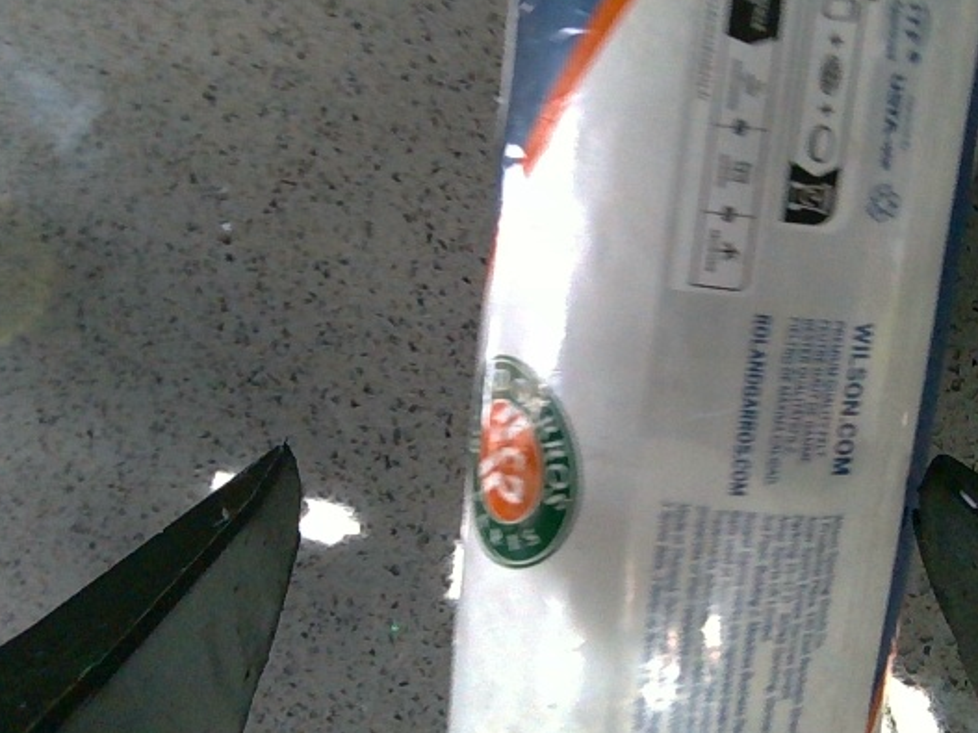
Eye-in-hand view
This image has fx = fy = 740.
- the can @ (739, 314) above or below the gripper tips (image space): above
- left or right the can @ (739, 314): right
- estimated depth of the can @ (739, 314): 8.2 centimeters
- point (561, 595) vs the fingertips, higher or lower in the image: lower
